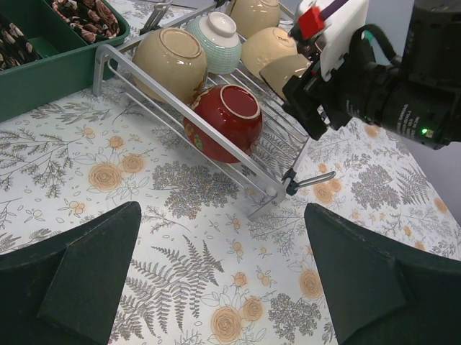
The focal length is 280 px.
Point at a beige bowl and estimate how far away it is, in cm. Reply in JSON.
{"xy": [170, 54], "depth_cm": 36.2}
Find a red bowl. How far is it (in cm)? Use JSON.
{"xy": [227, 107], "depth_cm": 35.2}
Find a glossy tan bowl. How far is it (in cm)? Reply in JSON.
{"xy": [276, 75], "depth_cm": 40.1}
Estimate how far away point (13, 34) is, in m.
0.326
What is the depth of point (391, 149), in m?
0.686
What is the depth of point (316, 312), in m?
0.396
